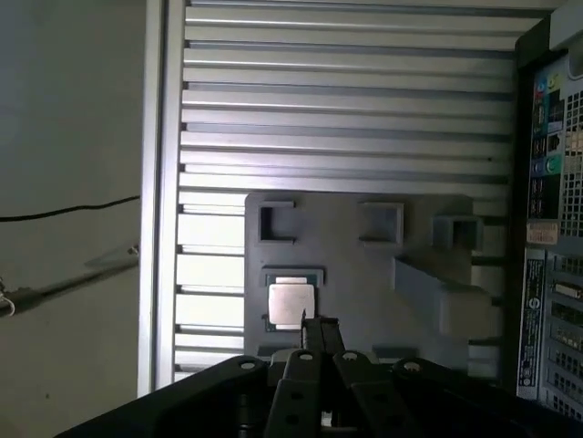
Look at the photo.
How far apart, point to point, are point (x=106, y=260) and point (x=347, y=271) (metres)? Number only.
1.105
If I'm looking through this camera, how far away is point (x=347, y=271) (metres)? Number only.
0.345
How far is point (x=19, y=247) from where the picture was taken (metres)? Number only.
1.209
